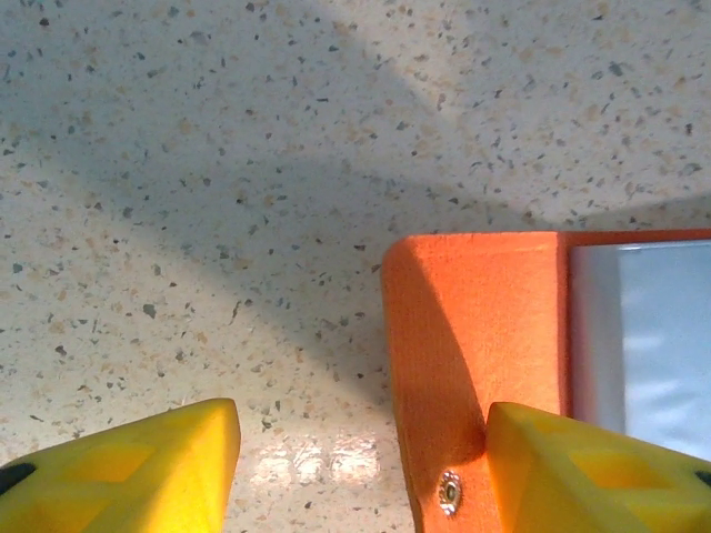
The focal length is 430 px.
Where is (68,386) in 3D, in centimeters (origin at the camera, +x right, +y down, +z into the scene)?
(-8.3, 3.5, 12.4)

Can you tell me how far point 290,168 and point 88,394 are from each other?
0.088 m

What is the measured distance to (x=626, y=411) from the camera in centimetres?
12.0

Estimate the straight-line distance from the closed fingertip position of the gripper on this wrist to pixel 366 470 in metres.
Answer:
0.046

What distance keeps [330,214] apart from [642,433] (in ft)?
0.357

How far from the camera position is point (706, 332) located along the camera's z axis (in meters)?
0.118

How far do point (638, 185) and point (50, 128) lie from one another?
174 millimetres

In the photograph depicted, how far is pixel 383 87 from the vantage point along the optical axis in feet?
0.413

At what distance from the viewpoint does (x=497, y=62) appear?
0.127 m

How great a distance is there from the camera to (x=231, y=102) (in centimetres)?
12.4

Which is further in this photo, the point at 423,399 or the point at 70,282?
the point at 70,282

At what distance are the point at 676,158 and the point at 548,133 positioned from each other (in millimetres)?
41

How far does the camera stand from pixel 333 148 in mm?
126

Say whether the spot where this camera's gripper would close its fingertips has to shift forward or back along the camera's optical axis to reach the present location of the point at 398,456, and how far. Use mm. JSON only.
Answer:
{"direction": "forward", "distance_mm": 37}

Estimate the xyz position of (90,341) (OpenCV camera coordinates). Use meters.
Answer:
(-0.077, 0.022, 0.124)

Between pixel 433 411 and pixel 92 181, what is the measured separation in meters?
0.111

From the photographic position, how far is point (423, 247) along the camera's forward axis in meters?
0.094

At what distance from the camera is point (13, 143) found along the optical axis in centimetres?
12.1

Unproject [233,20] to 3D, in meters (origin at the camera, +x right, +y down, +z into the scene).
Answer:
(-0.035, -0.070, 0.123)

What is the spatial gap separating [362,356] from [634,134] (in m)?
0.107

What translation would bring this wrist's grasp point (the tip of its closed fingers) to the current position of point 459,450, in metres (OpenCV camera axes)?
(0.023, 0.008, 0.006)

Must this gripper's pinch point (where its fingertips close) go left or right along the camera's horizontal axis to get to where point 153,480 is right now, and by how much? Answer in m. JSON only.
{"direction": "left", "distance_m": 0.030}

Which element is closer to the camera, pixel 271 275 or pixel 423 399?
pixel 423 399

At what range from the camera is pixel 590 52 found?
0.129 metres

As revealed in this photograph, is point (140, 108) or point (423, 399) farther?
point (140, 108)
